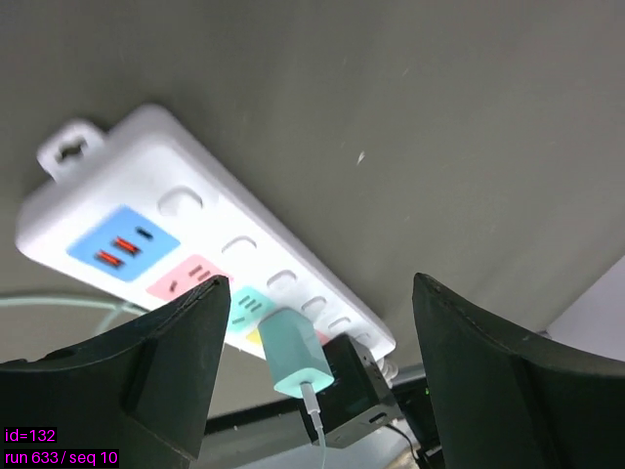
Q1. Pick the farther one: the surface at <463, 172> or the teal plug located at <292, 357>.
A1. surface at <463, 172>

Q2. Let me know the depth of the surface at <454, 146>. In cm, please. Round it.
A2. 25

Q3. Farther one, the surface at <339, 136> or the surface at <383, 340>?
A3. surface at <383, 340>

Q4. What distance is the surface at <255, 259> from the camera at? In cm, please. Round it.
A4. 20

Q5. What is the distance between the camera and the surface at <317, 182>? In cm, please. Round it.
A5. 22

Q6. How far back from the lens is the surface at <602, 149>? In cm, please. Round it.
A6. 32

